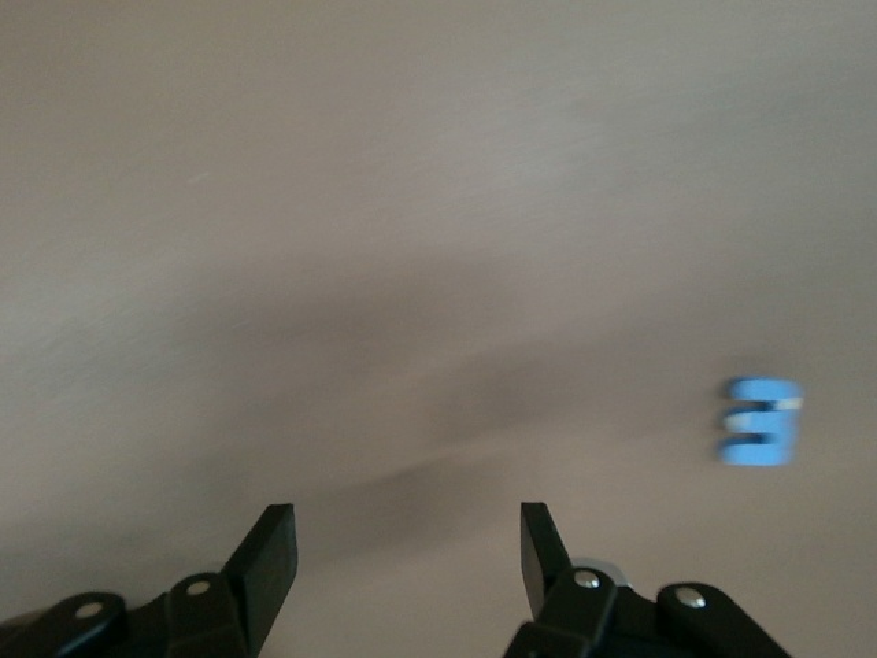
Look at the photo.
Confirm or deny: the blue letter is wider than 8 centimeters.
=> No
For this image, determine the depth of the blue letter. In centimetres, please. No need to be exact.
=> 22 centimeters
